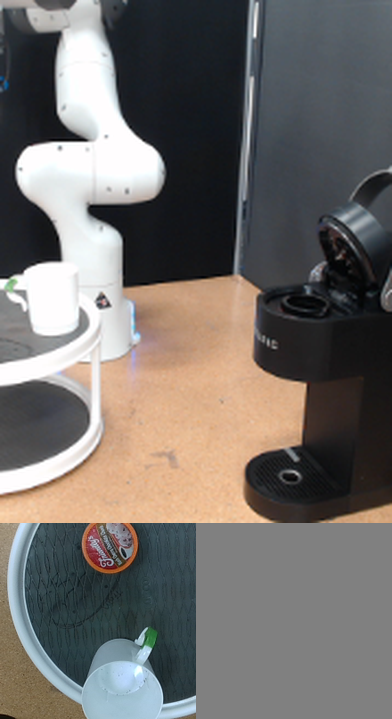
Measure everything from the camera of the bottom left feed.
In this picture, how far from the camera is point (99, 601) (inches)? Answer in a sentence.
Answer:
From the viewpoint of this photo, point (99, 601) is 12.1 in away.
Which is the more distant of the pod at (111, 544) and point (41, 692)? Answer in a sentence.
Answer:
Comparing how far the pod at (111, 544) and point (41, 692) are from the camera, the farther is point (41, 692).
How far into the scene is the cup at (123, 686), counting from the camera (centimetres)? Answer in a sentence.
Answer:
Seen from the camera, the cup at (123, 686) lies at a depth of 31.4 cm.
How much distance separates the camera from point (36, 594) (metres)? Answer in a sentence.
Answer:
The range from the camera to point (36, 594) is 0.308 m.
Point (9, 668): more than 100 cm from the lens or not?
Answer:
No.
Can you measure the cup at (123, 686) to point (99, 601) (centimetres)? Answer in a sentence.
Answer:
The estimated distance from point (99, 601) to the cup at (123, 686) is 10.1 cm.
